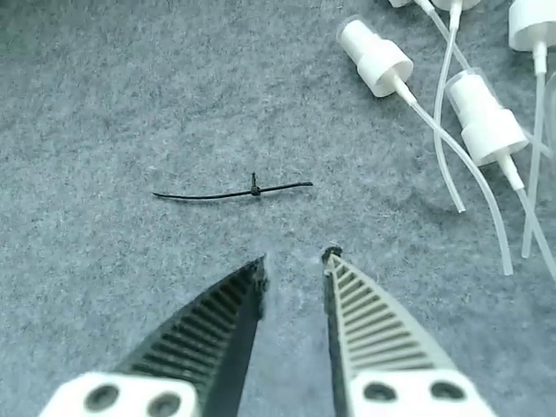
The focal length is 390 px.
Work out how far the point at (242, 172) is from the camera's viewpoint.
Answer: 0.235 meters
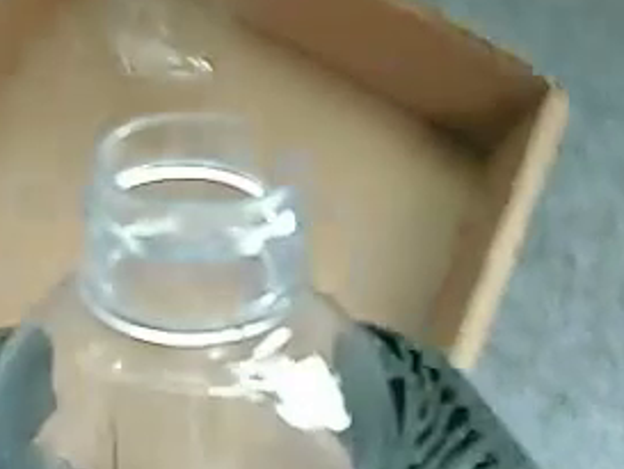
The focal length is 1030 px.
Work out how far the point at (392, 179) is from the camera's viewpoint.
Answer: 0.313 meters
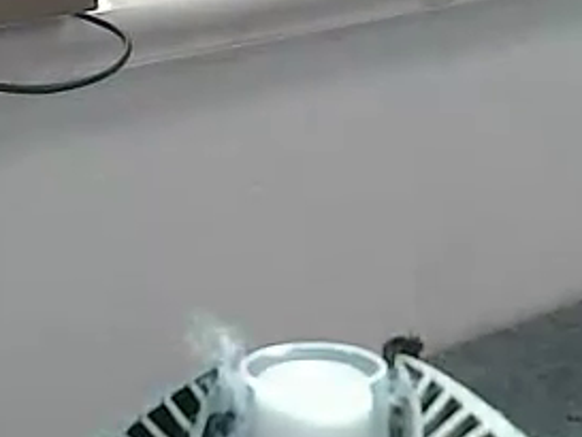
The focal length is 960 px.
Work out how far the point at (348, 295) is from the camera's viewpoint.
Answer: 0.572 meters
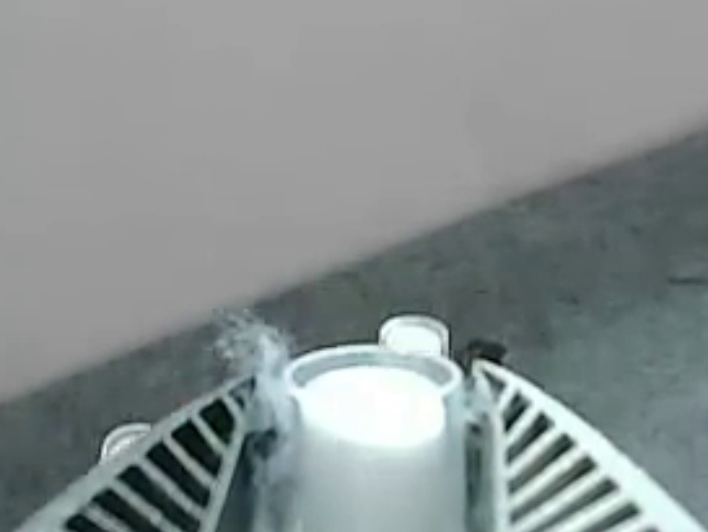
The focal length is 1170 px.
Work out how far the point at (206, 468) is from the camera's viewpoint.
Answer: 0.116 meters
